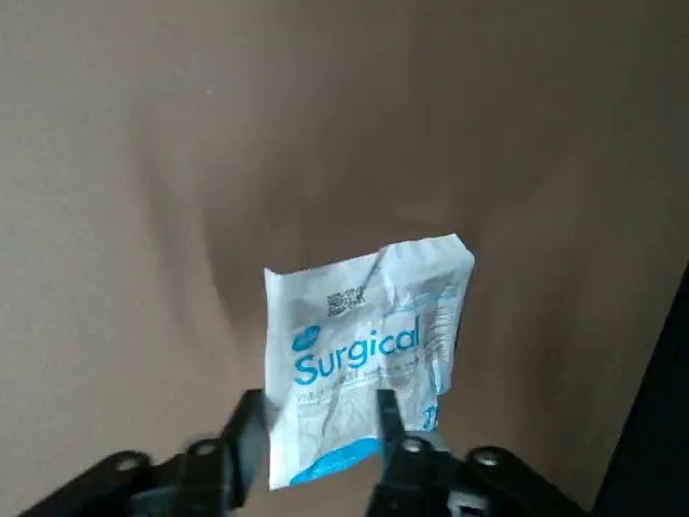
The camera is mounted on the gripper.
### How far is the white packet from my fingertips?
roughly 0.03 m

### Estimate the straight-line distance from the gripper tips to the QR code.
roughly 0.05 m

